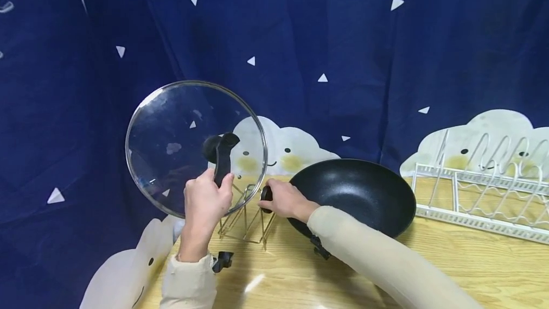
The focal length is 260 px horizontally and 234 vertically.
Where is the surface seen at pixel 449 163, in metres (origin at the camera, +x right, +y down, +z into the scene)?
(0.484, 0.027, 0.688)

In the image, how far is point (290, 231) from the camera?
0.649 m

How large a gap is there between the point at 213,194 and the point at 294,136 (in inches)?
15.72

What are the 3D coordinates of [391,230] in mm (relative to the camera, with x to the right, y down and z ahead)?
(249, 181, 536)

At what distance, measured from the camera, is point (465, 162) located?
2.176ft

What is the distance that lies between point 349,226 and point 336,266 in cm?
20.7

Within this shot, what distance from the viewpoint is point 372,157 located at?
2.407 ft

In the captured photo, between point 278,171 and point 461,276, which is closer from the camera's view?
point 461,276

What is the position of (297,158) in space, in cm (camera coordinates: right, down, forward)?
(7.1, 1.5, 80.6)

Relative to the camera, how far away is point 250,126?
0.786 m

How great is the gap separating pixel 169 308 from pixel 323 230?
24.8cm

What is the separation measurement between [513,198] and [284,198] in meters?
0.572

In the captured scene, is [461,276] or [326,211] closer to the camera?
[326,211]

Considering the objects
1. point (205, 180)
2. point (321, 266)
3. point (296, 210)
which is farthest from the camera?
point (321, 266)

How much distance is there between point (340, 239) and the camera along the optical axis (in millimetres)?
394

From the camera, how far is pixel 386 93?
1.975 ft

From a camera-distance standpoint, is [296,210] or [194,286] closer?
[194,286]

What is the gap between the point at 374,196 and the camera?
2.196ft

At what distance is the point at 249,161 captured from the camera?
0.819 meters

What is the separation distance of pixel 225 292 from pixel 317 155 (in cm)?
45.4

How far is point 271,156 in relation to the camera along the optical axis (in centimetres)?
81.5

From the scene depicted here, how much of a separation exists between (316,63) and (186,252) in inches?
19.42

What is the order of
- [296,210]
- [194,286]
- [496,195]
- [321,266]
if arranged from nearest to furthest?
[194,286] → [296,210] → [321,266] → [496,195]
